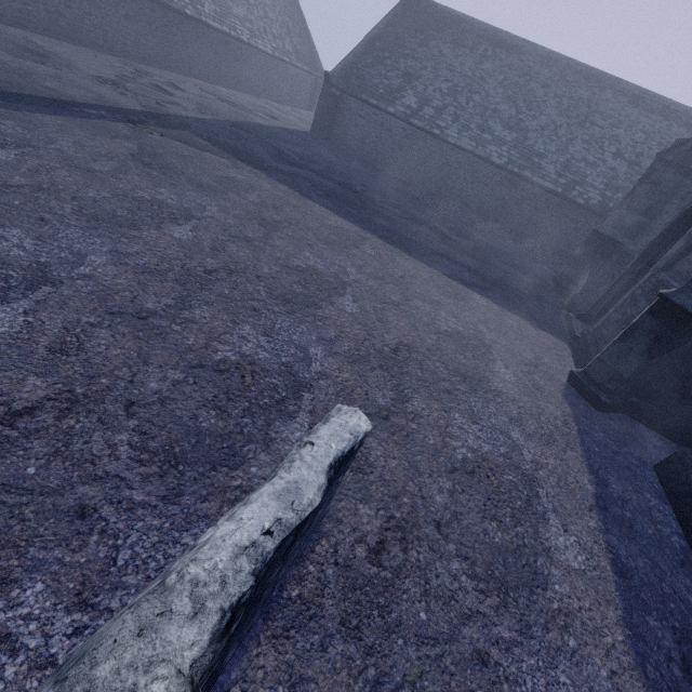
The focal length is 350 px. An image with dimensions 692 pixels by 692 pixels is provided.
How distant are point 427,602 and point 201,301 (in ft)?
14.7

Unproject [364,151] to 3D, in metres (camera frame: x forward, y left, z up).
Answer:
(21.61, -1.18, 12.12)

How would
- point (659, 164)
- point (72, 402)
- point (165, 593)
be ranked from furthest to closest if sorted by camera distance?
point (659, 164)
point (72, 402)
point (165, 593)

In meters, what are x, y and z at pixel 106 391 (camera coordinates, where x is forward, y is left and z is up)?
(3.38, 2.34, -0.45)

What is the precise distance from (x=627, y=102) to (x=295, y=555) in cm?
2858

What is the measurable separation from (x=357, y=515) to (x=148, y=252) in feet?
16.2

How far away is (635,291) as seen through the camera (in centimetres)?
865

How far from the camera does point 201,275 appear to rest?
5508 millimetres

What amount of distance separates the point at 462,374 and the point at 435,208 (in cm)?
1384

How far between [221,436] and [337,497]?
1.32 meters

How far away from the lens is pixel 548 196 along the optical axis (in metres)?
18.5

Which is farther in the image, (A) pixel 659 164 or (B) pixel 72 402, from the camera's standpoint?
(A) pixel 659 164

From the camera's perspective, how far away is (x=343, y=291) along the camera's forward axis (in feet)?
22.6

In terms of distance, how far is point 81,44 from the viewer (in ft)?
54.3

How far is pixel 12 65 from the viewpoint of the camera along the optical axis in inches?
401

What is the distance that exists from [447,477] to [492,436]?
135cm

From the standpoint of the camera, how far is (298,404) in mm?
4172

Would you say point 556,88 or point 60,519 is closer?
point 60,519

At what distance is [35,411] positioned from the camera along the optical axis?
9.84 ft

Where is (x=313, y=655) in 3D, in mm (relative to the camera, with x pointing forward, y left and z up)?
(2432, 232, -2177)

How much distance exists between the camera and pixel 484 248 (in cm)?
1495

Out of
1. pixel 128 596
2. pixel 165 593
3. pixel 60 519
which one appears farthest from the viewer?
pixel 60 519

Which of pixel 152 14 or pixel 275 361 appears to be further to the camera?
pixel 152 14
